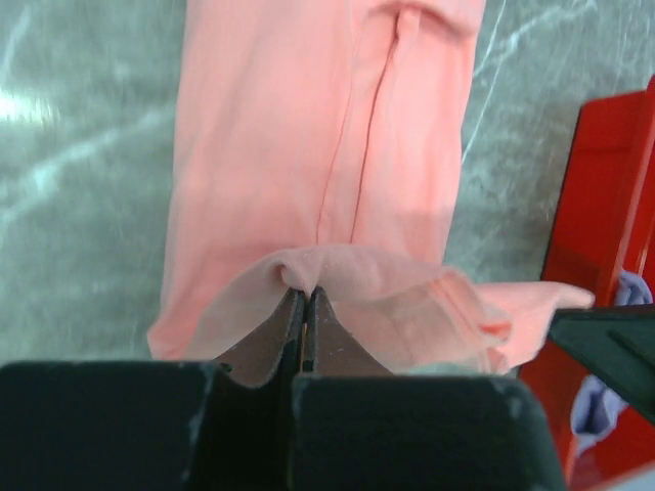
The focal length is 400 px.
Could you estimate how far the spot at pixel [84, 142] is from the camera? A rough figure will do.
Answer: Roughly 200 mm.
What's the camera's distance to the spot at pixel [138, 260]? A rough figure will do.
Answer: Roughly 222 mm.
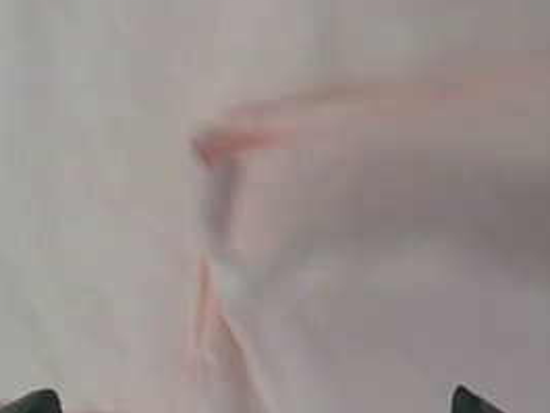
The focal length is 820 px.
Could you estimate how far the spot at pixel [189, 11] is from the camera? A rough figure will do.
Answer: Roughly 204 mm.
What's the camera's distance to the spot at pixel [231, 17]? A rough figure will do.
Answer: Roughly 202 mm.
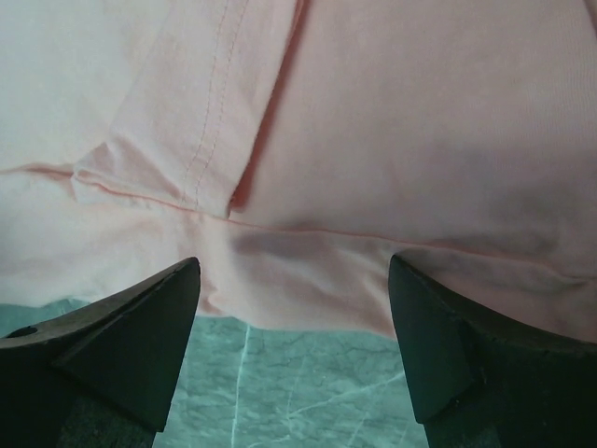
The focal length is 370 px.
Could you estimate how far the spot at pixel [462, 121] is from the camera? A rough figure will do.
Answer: Roughly 117 mm.
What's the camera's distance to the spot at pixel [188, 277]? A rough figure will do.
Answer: Roughly 134 mm.
